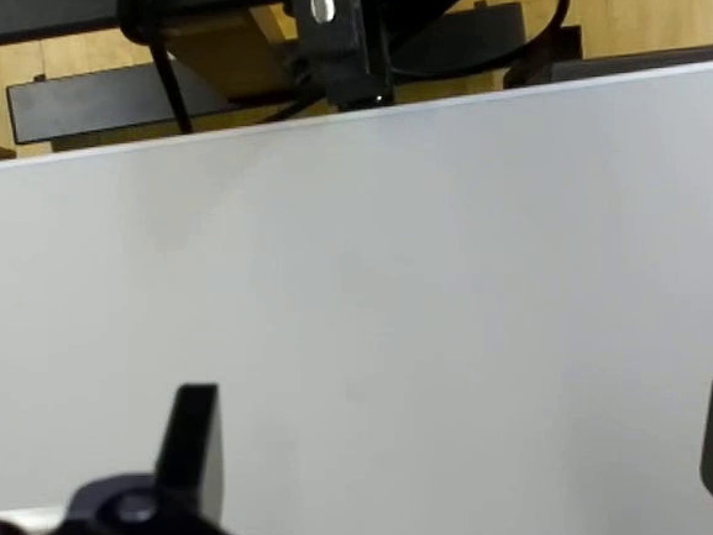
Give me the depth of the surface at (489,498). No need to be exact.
11 in from the camera.

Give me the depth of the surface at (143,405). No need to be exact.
11 in from the camera.

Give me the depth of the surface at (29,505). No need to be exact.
11 in from the camera.

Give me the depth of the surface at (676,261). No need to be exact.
11 in from the camera.

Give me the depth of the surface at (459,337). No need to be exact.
11 in from the camera.

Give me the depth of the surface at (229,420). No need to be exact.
11 in from the camera.

